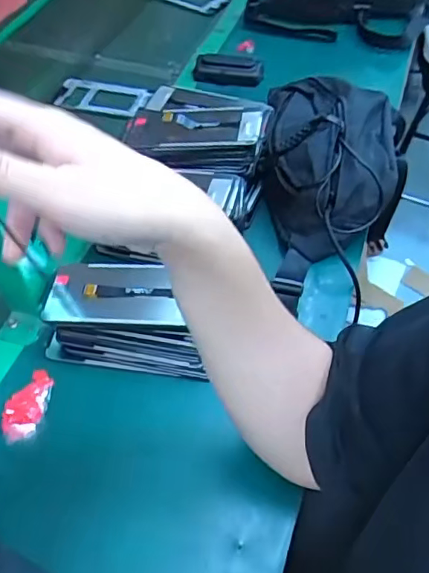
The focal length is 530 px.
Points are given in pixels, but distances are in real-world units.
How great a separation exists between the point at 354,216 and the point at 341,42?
513 mm

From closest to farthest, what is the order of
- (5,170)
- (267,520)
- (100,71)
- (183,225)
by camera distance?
(5,170) < (183,225) < (267,520) < (100,71)

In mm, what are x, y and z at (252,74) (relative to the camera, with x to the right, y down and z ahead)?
(60, -336, 859)

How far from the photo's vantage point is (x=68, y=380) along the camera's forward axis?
1.742ft

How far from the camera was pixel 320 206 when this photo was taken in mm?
594

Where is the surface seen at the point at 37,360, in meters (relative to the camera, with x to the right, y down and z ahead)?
(-0.181, 0.076, 0.541)

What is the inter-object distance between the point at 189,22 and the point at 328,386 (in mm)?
881

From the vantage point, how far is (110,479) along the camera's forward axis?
1.570 ft

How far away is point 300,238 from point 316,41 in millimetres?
504

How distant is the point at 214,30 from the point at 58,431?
811 mm

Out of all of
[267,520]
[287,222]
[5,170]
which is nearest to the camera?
[5,170]

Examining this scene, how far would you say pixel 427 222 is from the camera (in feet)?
5.784

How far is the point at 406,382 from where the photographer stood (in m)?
0.334

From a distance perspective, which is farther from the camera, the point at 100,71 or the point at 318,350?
the point at 100,71

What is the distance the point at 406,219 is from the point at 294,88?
3.822 ft

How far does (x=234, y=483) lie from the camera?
481 mm

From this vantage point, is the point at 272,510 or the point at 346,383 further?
the point at 272,510

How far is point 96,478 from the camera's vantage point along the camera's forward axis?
47.8 cm

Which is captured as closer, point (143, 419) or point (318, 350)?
point (318, 350)

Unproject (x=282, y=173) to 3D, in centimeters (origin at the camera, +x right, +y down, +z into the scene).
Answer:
(7.9, -13.1, 62.4)

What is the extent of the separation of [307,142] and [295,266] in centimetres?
14.6

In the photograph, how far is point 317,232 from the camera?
61.1cm

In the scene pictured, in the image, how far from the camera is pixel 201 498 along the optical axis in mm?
468
